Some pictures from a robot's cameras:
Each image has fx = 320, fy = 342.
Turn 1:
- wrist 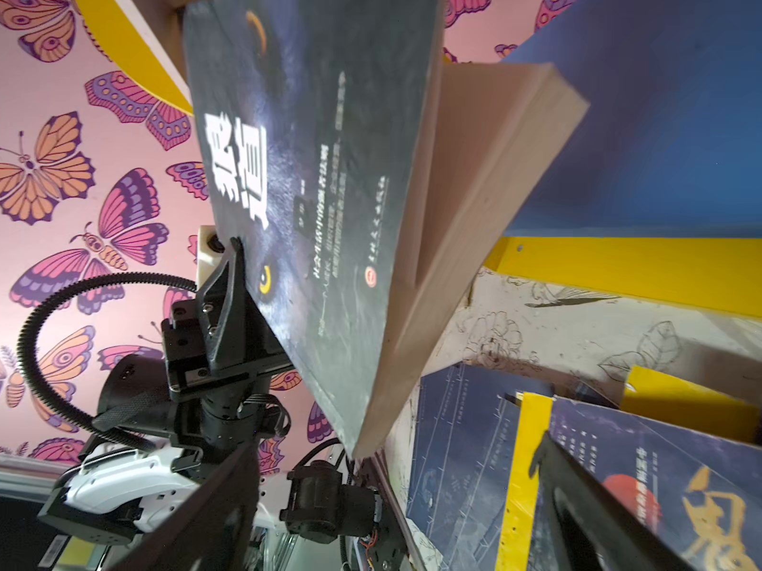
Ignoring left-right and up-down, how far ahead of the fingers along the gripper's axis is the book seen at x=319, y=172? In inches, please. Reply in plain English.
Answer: Along where the gripper points, the separation between its tips and the book seen at x=319, y=172 is 2.1 inches.
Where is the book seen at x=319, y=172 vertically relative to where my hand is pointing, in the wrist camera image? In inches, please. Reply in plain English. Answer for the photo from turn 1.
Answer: In the gripper's frame, the book seen at x=319, y=172 sits relative to its pointing line, up or down, at 2.7 inches up.
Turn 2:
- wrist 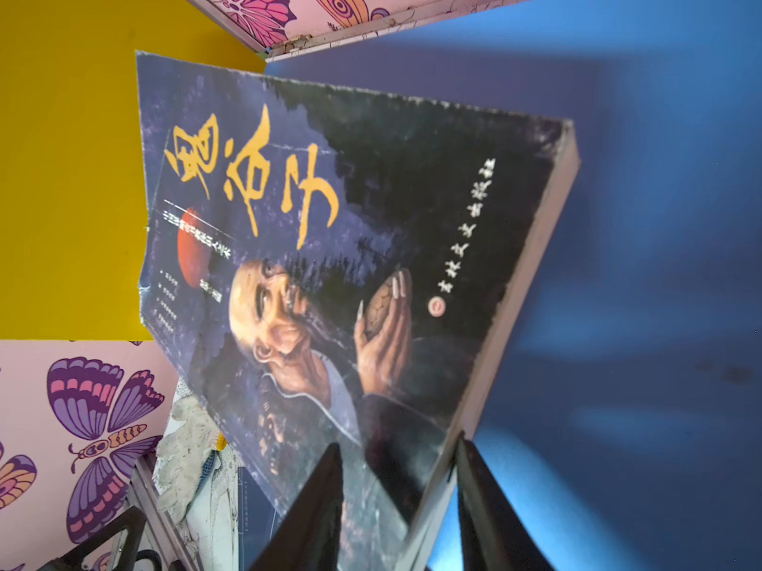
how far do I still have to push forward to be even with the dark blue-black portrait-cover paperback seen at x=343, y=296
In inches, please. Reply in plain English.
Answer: The gripper's remaining advance to be level with the dark blue-black portrait-cover paperback seen at x=343, y=296 is 1.2 inches.
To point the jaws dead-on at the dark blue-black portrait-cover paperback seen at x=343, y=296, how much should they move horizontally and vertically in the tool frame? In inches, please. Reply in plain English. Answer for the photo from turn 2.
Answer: In the plane normal to the approach direction, the tool must move to align with the dark blue-black portrait-cover paperback seen at x=343, y=296 by 0.6 inches to the left and 1.4 inches up.
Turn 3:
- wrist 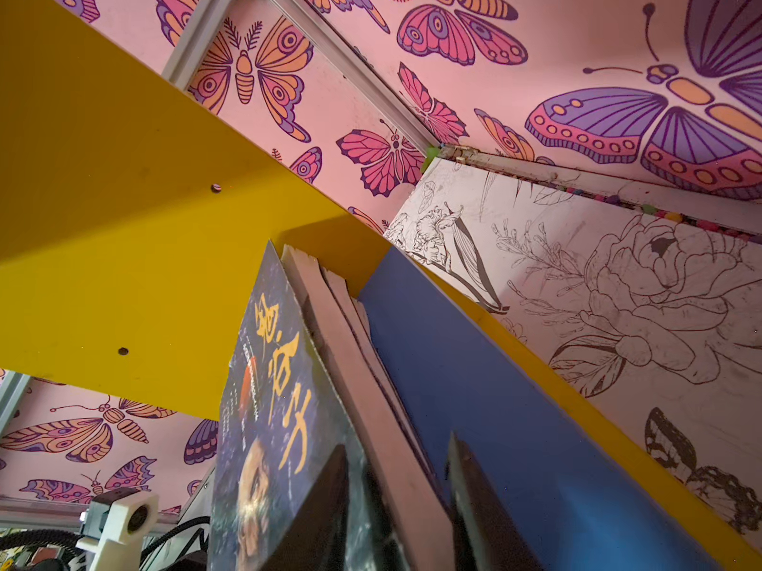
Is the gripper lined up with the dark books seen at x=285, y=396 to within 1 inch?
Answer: Nope
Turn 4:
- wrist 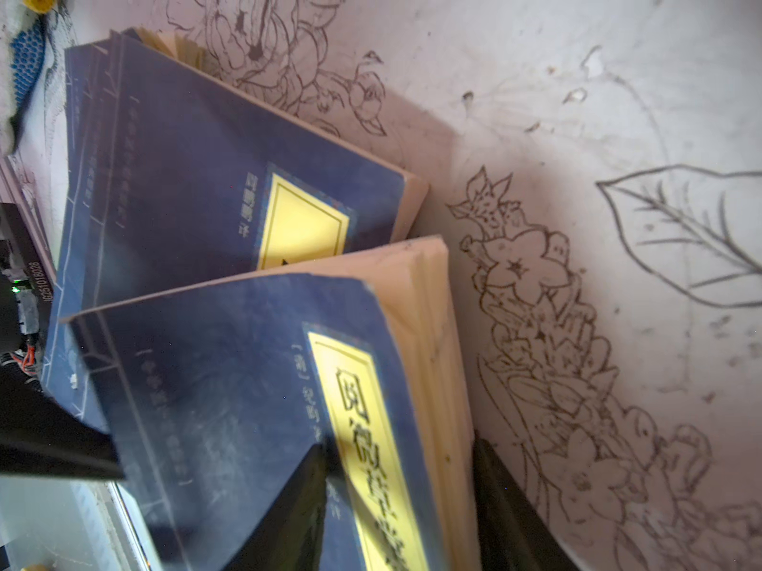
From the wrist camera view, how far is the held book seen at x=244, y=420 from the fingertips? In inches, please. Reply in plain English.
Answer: The held book seen at x=244, y=420 sits 1.9 inches from the gripper's fingertips.
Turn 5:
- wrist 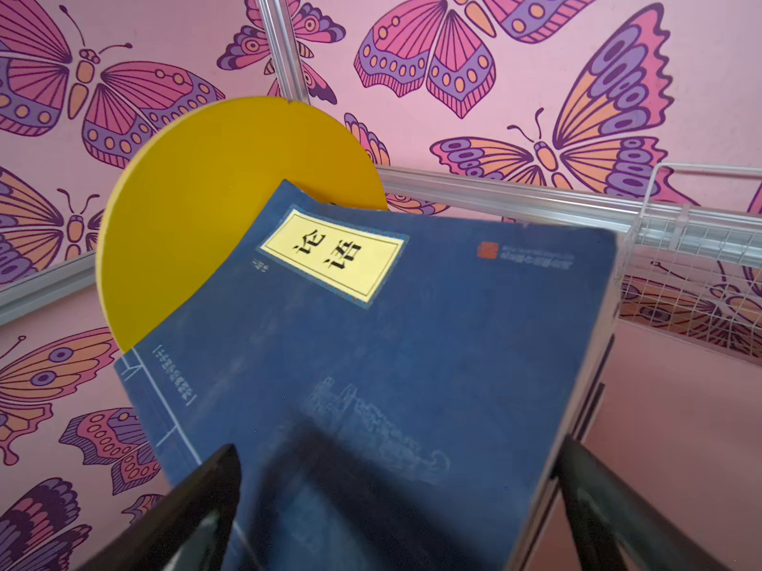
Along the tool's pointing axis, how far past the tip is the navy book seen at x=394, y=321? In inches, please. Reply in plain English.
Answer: The fingertips would draw level with the navy book seen at x=394, y=321 after a forward move of 1.7 inches.
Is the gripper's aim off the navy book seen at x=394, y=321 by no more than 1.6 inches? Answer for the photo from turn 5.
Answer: Yep
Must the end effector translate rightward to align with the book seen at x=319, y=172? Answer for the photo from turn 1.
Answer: Nope
